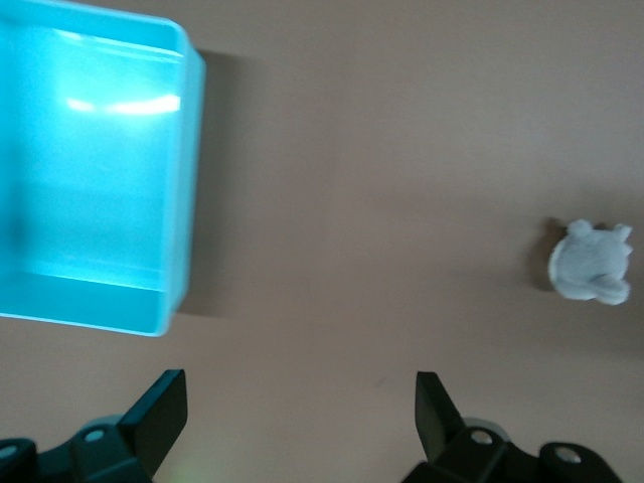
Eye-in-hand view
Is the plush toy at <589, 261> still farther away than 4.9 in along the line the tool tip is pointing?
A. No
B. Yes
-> B
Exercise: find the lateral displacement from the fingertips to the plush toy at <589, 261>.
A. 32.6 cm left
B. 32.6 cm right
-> B
